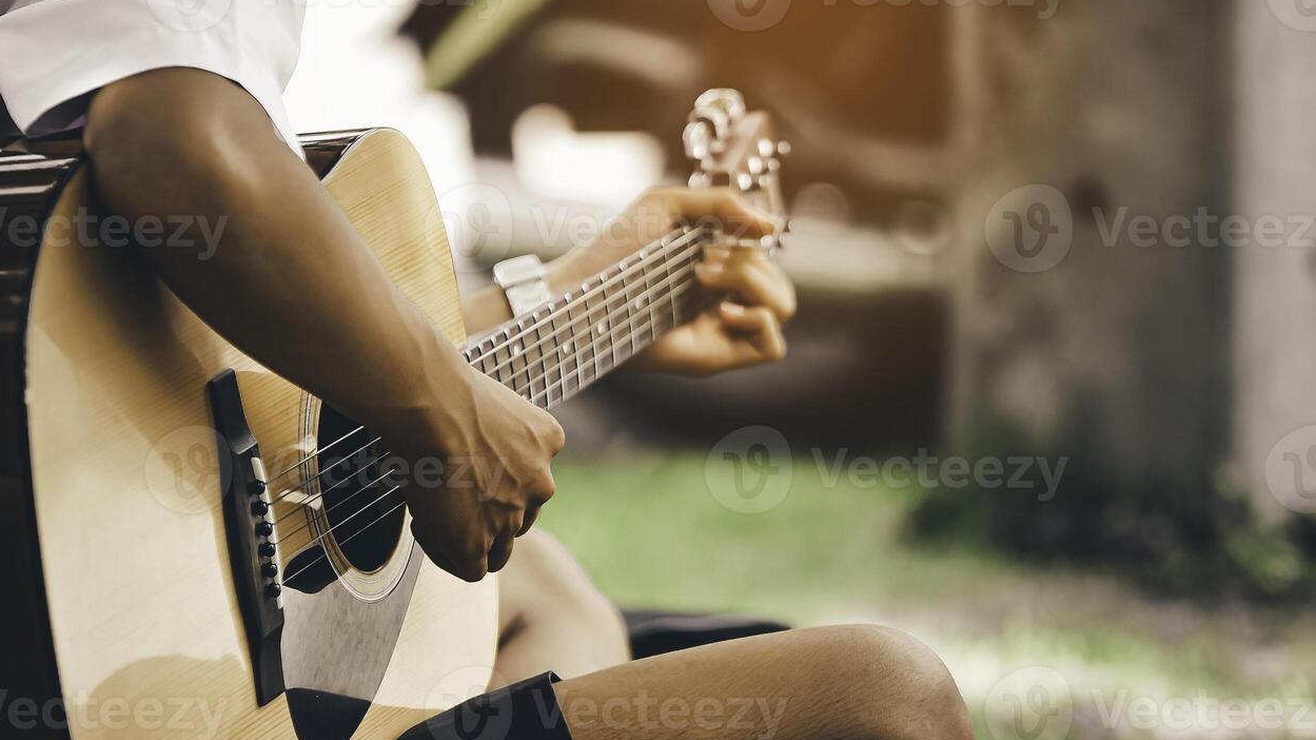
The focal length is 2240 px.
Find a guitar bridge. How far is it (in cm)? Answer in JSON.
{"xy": [249, 534], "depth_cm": 109.1}
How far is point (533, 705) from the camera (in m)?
1.179
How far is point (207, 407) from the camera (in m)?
1.089
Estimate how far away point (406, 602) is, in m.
1.271
